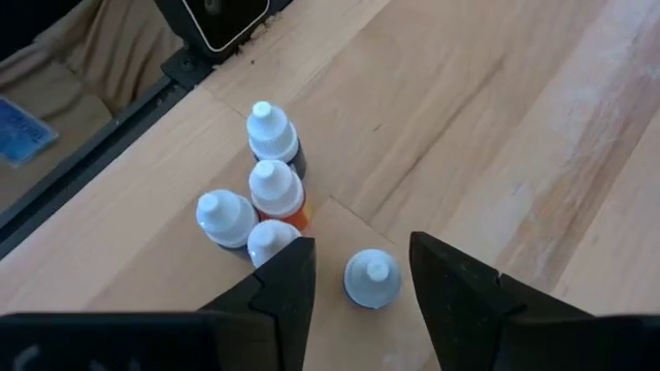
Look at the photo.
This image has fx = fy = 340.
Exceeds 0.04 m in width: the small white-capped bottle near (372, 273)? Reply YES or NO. NO
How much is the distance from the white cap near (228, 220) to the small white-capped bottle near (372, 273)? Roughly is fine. Approximately 0.05 m.
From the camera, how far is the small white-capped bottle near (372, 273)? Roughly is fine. I'd estimate 0.09 m.
